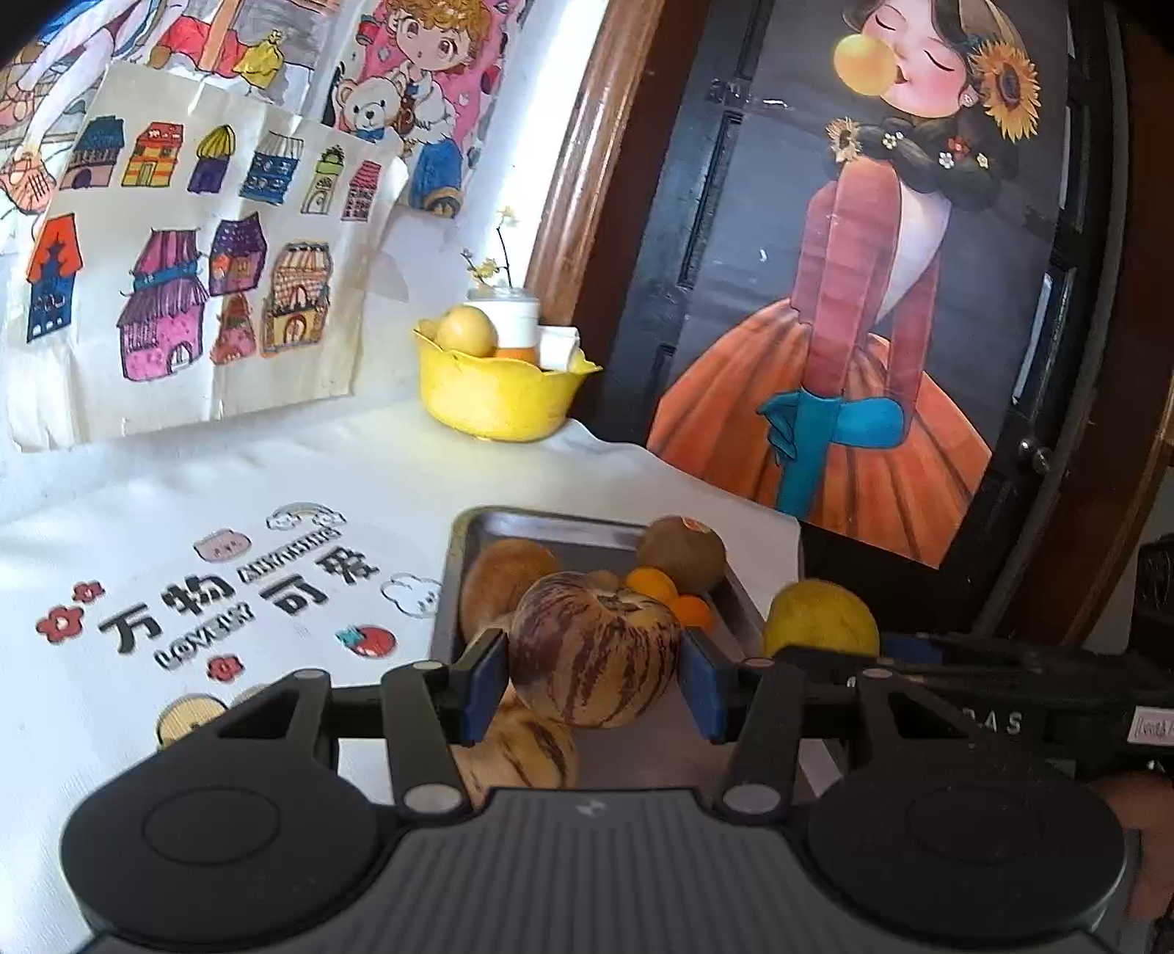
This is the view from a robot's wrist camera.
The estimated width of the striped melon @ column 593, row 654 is 42 millimetres.
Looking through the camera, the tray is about 241 millimetres away.
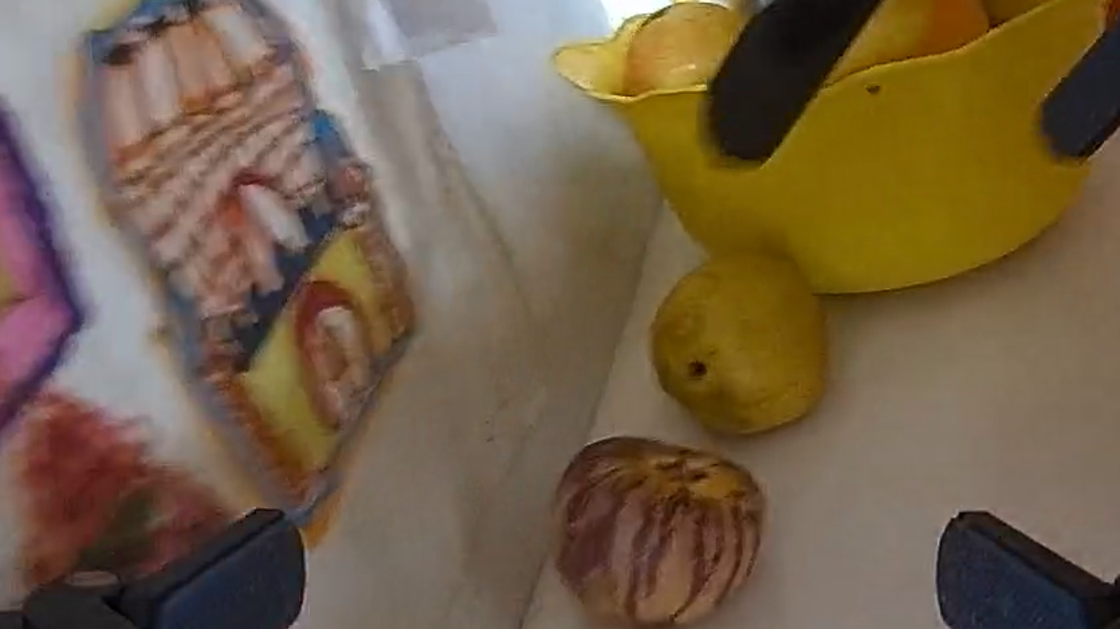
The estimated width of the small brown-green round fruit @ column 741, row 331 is 53 millimetres.
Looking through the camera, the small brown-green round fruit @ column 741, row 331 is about 279 millimetres away.
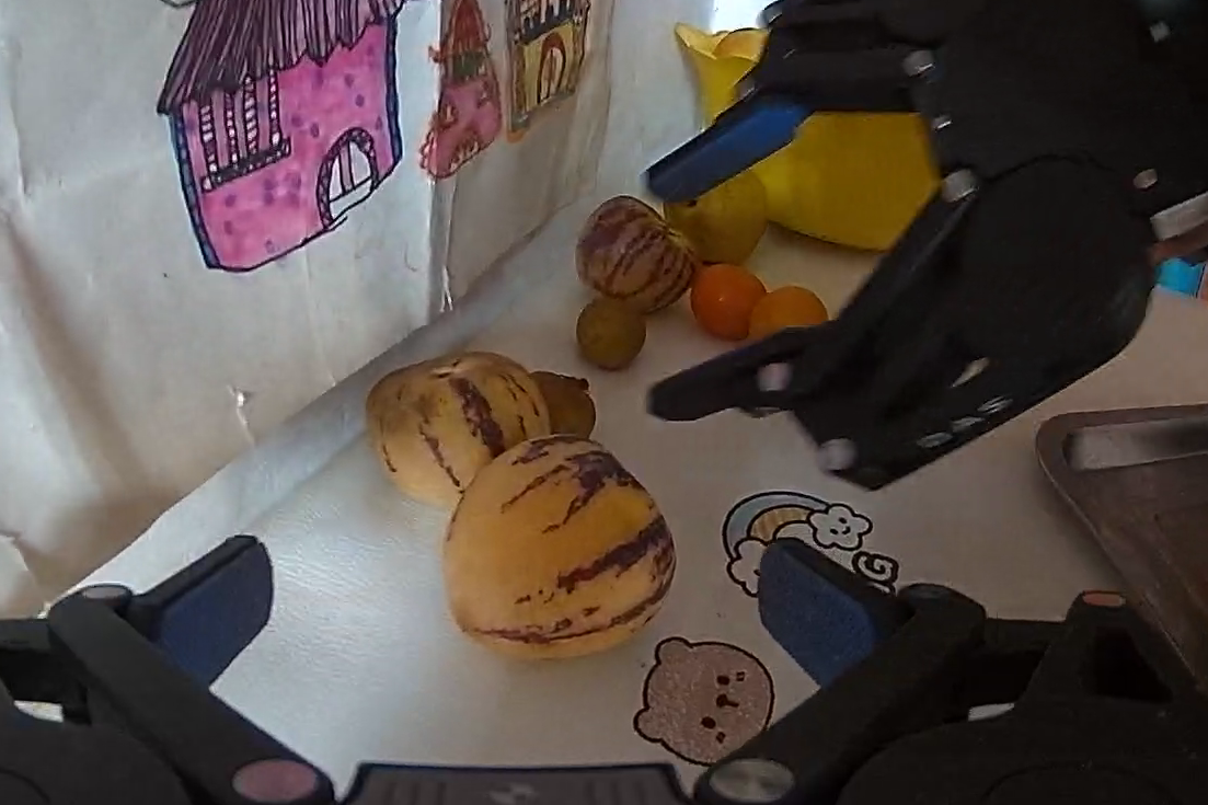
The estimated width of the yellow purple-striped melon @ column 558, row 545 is 51 millimetres.
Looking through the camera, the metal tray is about 249 millimetres away.
